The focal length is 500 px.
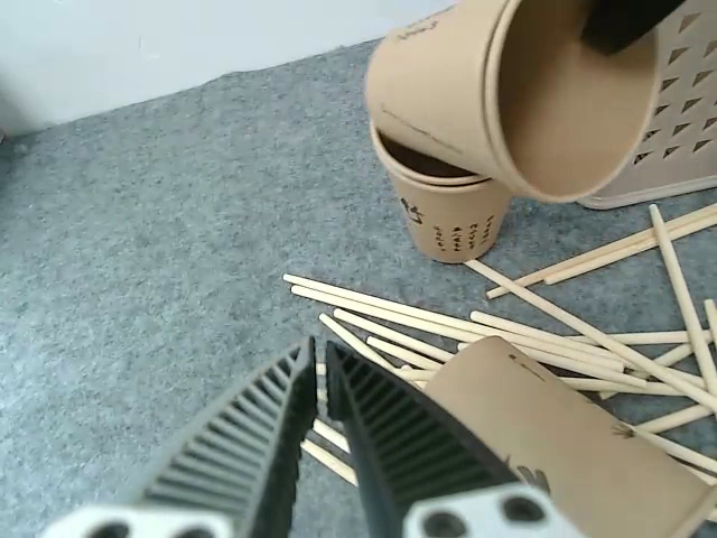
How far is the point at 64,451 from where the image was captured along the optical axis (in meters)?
0.283

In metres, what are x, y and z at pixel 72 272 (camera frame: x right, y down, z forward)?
(-0.206, 0.002, 0.368)

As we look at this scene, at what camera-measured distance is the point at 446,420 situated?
3.88 inches

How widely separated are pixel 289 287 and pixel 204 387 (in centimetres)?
7.7

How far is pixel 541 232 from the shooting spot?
0.305 m

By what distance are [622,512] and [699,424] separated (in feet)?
0.350

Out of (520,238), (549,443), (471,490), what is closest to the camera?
(471,490)

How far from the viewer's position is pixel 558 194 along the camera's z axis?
0.173 metres

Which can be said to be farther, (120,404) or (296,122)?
(296,122)

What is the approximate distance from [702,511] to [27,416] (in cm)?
33.5

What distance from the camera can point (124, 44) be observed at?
451 millimetres

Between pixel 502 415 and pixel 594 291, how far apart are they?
12.8 centimetres

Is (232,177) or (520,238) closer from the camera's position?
(520,238)

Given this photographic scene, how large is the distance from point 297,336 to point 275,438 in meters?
0.203

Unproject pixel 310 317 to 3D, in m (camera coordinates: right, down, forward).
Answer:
(-0.027, 0.029, 0.302)

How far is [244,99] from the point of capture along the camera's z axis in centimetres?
45.8

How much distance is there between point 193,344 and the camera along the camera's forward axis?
0.307 m

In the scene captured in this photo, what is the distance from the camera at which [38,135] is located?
0.495 metres

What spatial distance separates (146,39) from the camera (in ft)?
1.478

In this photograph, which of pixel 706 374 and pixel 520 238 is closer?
pixel 706 374

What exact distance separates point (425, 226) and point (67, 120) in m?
0.412

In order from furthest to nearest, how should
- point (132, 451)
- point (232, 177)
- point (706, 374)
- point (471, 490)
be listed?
point (232, 177), point (132, 451), point (706, 374), point (471, 490)

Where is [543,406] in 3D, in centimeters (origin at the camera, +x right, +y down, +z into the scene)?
(6.6, 4.8, 17.8)
